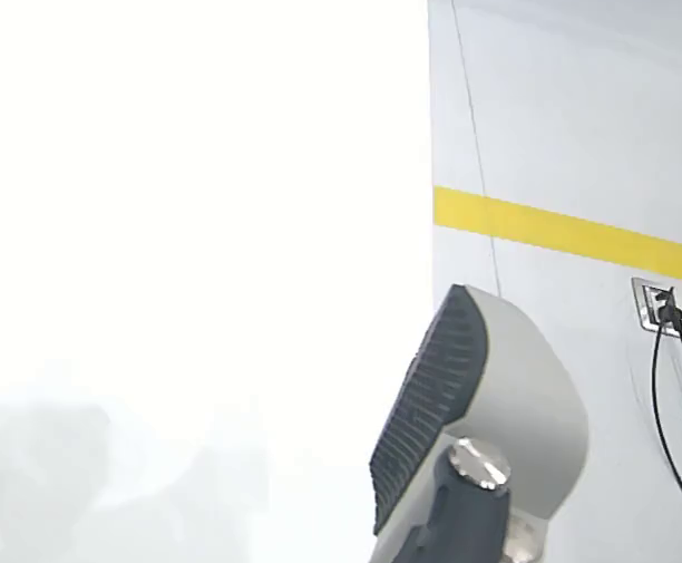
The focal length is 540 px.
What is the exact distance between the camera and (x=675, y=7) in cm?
198.8

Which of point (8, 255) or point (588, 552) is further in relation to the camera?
point (588, 552)

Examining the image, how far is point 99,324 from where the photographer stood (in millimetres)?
224

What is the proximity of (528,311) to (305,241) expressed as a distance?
3.125 ft

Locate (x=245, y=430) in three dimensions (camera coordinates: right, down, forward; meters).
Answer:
(-0.042, 0.066, 0.231)

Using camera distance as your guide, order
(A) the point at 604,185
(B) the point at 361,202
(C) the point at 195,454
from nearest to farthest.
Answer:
(C) the point at 195,454 < (B) the point at 361,202 < (A) the point at 604,185

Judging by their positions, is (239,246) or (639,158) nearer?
(239,246)

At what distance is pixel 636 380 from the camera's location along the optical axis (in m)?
1.183

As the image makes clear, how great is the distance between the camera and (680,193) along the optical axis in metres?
1.526

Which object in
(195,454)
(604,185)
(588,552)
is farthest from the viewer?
(604,185)

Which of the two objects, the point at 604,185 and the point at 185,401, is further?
the point at 604,185

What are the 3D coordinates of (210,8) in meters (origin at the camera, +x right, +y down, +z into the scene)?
(-0.082, -0.172, 0.330)

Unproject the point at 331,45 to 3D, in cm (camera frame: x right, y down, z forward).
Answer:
(-0.8, -14.9, 35.3)

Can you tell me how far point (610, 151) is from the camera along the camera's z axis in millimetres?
1501

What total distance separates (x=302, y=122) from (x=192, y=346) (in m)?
0.151

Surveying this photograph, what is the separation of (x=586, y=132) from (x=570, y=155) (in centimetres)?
11.6

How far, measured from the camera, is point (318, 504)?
0.232 metres

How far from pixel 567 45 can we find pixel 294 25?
60.18 inches

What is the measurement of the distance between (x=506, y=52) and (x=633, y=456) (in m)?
1.000

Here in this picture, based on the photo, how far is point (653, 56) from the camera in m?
1.790

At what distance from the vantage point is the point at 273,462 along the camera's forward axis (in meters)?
0.231

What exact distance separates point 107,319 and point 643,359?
47.19 inches

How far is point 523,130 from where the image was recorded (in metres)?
1.417
